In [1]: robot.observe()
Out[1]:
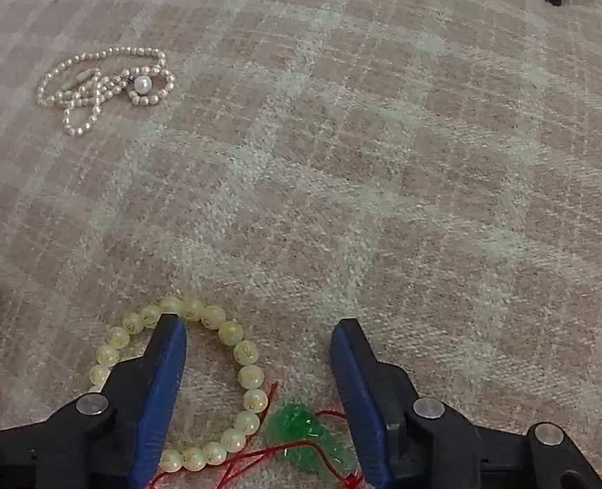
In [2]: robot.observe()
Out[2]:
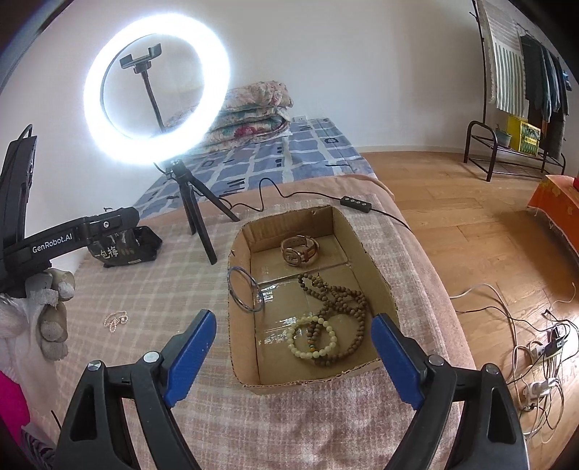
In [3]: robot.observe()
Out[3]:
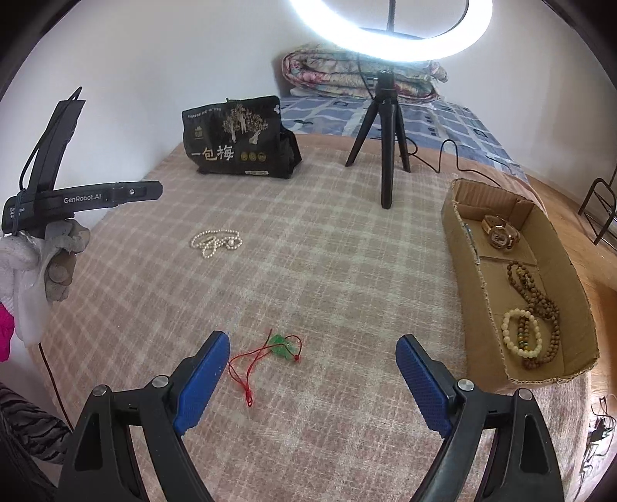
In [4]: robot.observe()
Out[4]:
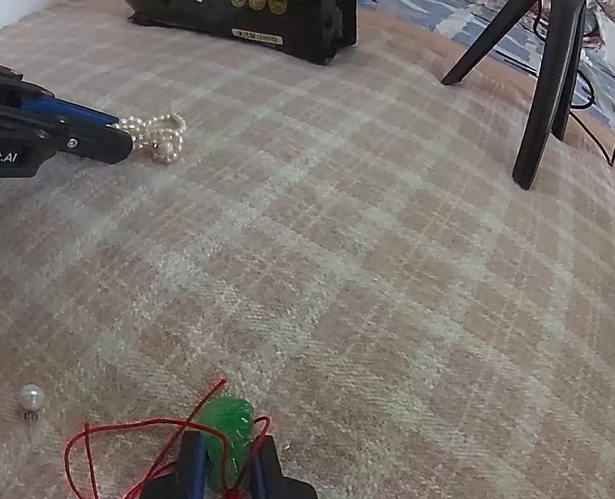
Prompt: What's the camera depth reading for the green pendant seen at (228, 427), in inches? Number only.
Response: 4.4

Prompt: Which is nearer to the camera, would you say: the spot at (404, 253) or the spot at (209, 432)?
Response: spot at (209, 432)

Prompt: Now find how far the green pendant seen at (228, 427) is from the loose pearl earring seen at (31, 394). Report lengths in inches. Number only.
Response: 2.6

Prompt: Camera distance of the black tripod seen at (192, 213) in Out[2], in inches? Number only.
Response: 15.1

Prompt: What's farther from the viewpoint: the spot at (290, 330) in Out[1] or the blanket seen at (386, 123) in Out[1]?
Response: blanket seen at (386, 123) in Out[1]

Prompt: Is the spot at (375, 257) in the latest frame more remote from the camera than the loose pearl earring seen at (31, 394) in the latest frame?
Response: yes

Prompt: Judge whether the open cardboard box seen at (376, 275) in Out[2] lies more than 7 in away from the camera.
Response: yes

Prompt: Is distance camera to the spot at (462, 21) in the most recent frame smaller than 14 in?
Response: no

